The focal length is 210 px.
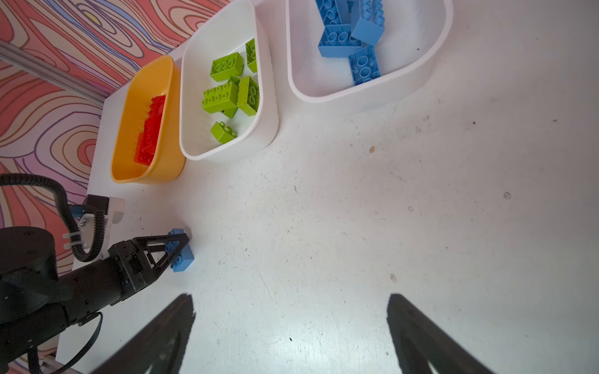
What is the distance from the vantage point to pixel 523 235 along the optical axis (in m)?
0.18

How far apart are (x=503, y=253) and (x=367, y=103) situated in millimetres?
184

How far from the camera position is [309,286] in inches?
10.14

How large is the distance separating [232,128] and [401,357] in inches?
14.31

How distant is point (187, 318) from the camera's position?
89 millimetres

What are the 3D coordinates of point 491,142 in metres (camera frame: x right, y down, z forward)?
(0.197, -0.039, 0.204)

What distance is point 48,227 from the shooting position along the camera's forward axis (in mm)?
589

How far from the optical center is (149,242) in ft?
1.05

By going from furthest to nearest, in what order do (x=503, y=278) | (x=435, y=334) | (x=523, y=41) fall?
1. (x=523, y=41)
2. (x=503, y=278)
3. (x=435, y=334)

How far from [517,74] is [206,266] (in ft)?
1.46

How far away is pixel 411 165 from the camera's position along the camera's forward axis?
23.2 cm

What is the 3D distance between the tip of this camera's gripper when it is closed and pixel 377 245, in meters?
0.17

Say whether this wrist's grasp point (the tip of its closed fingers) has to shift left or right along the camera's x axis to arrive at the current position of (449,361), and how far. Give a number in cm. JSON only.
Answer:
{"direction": "right", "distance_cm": 4.8}

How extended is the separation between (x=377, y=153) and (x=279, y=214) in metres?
0.15

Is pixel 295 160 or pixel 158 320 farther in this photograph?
pixel 295 160

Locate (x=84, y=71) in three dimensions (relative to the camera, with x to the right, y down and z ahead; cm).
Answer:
(-63.3, -33.3, 65.2)

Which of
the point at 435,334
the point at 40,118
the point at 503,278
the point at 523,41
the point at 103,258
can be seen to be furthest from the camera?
the point at 40,118

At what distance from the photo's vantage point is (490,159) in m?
0.20

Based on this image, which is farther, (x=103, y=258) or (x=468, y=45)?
(x=103, y=258)

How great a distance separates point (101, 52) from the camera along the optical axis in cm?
59.3

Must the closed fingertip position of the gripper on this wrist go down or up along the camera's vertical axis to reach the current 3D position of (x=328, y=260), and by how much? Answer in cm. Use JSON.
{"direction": "down", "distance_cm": 3.4}

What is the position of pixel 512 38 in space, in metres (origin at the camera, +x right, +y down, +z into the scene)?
(0.227, -0.139, 0.212)

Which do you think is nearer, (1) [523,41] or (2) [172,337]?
(2) [172,337]

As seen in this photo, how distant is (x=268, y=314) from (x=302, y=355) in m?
0.06

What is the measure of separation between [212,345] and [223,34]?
19.21 inches

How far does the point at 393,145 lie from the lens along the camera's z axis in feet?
0.81

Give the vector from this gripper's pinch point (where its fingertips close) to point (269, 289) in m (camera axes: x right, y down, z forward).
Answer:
(-0.024, 0.080, 0.188)
